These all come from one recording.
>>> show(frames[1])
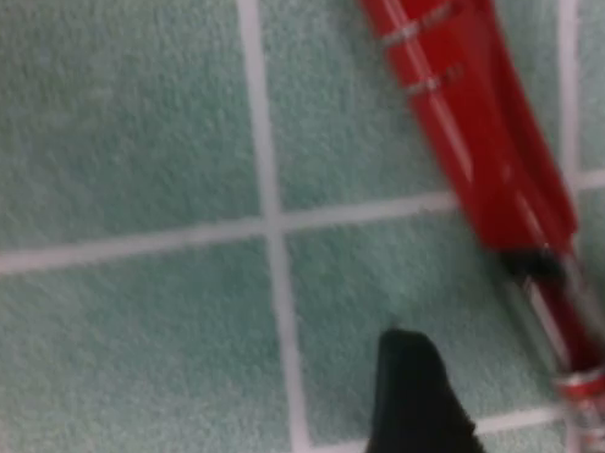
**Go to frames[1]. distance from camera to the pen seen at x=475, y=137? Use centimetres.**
about 10.0 cm

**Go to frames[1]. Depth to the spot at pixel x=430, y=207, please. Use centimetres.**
about 11.5 cm

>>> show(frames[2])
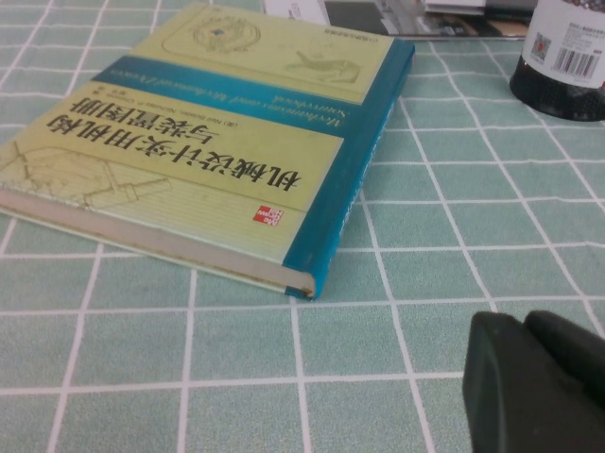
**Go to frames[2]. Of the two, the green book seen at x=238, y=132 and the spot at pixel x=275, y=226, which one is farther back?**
the green book seen at x=238, y=132

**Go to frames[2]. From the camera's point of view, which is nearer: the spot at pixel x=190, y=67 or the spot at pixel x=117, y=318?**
the spot at pixel x=117, y=318

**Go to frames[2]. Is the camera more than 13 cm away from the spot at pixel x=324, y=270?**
yes

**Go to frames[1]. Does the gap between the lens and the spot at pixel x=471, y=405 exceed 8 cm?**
yes

